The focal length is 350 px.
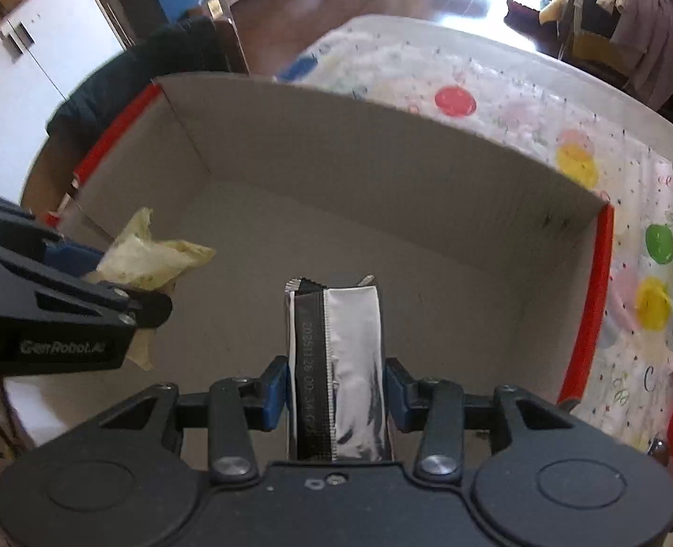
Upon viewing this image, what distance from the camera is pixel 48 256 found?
0.433ft

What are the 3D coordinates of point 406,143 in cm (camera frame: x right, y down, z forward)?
(3.4, -6.3, 16.1)

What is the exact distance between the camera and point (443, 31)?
1.145ft

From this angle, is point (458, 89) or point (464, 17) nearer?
point (458, 89)

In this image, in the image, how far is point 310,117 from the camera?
7.02 inches

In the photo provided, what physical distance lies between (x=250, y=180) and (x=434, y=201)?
149 millimetres

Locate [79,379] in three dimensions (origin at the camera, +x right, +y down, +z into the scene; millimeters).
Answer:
(-205, 83, 215)

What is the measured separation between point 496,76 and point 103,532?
1.382 feet

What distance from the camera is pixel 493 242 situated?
186mm

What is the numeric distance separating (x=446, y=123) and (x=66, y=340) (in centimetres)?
16.3

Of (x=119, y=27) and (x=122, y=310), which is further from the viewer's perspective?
(x=119, y=27)

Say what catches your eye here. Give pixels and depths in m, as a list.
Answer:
- silver foil packet (351, 363): 0.136 m

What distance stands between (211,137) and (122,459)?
0.233 m

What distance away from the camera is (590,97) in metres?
0.284

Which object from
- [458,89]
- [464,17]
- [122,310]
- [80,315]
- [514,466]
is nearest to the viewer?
[514,466]

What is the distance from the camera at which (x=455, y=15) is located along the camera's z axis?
167.4 cm

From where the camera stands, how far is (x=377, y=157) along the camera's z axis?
0.586 ft

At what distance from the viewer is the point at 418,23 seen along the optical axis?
0.361 metres
